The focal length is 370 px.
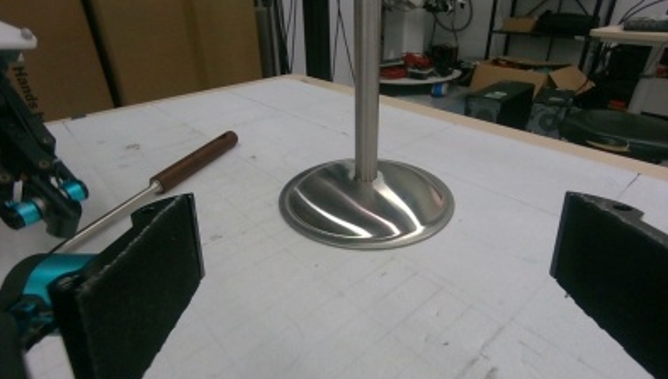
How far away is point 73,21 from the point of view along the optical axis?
1.443 m

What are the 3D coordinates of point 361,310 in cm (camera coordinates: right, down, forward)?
(1.5, 6.8, 20.6)

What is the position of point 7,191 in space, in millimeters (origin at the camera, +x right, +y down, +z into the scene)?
(-196, 1, 222)

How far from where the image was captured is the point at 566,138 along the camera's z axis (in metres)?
1.086

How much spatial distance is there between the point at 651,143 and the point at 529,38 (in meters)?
2.670

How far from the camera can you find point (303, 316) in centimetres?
20.3

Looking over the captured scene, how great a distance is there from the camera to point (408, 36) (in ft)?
10.784

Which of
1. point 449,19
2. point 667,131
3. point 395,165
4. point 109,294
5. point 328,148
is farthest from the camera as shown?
point 449,19

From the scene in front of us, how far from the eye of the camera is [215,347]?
7.37 inches

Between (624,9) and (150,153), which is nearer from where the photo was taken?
(150,153)

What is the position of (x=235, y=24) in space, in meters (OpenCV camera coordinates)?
(-0.456, -0.764, 1.711)

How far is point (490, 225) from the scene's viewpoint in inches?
10.76

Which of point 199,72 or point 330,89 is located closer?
point 330,89

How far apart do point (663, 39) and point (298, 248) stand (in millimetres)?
1734

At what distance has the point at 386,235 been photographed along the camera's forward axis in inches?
10.27

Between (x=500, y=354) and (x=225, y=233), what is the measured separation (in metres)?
0.196

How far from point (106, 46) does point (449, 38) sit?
2922mm

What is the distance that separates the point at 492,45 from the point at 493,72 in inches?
28.14

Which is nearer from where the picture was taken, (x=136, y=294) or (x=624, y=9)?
(x=136, y=294)

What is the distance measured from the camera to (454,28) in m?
3.377

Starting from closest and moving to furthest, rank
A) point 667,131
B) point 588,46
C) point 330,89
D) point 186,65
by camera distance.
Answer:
point 330,89 < point 667,131 < point 186,65 < point 588,46

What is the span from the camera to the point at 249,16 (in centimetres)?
173.0

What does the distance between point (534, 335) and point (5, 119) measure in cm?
34.2
